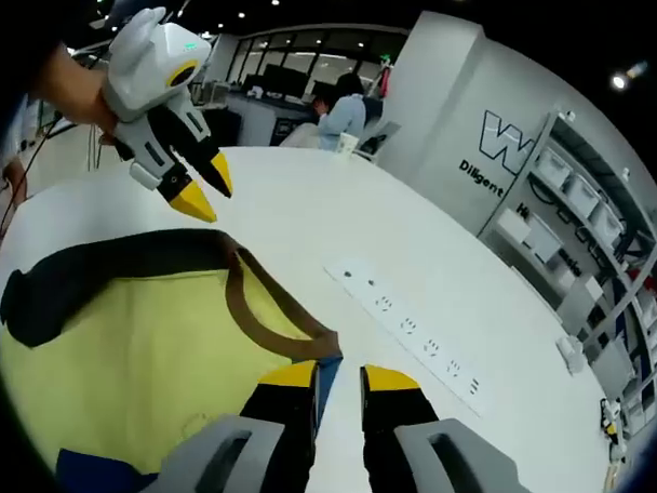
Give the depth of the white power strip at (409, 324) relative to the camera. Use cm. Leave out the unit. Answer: 25.9
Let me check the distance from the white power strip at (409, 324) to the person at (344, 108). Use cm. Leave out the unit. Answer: 186.2
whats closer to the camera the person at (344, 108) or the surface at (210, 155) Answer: surface at (210, 155)
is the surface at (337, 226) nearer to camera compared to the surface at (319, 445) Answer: no
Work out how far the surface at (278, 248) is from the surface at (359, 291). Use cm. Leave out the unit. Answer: 11.5
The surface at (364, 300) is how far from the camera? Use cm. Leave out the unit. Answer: 26.8
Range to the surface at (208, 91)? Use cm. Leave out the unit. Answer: 365.1
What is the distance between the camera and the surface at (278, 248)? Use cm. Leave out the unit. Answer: 28.7
